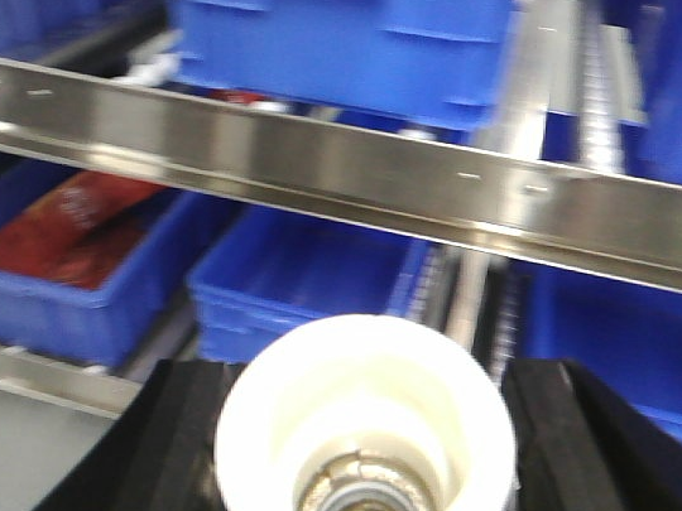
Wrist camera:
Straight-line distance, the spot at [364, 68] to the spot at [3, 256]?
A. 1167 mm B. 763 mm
B.
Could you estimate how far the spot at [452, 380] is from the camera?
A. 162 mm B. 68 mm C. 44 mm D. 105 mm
D.
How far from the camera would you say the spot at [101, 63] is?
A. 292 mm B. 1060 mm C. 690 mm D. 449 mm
C.
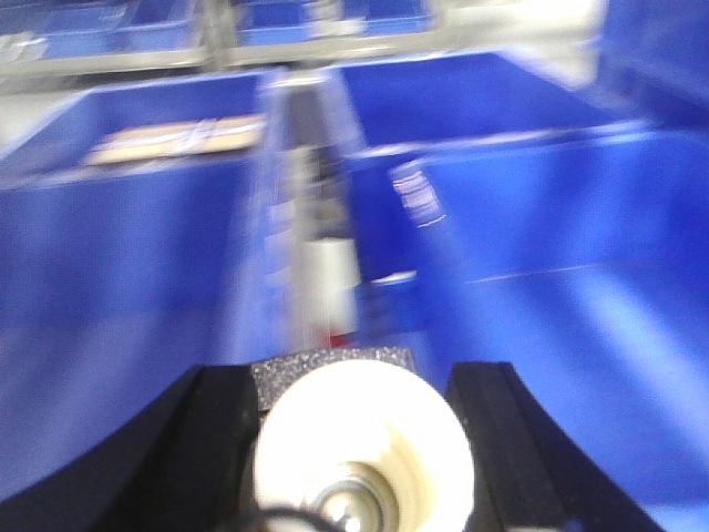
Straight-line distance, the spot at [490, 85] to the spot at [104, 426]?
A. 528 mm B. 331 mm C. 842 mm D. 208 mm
C.
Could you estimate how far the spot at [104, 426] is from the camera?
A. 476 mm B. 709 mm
A.
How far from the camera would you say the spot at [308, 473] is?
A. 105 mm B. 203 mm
A.
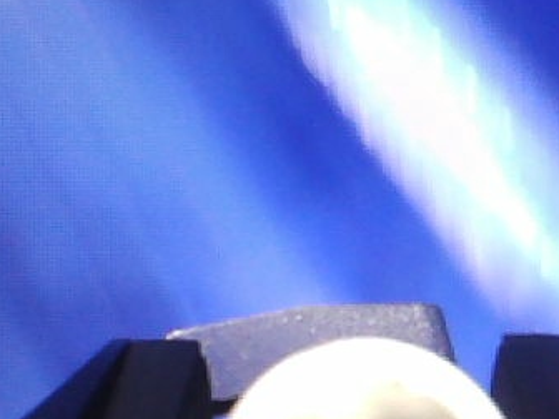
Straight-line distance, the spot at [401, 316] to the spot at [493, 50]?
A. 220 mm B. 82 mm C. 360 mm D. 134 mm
A.
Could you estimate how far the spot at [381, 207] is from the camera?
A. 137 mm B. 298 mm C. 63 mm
B.
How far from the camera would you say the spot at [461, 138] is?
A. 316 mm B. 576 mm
A.
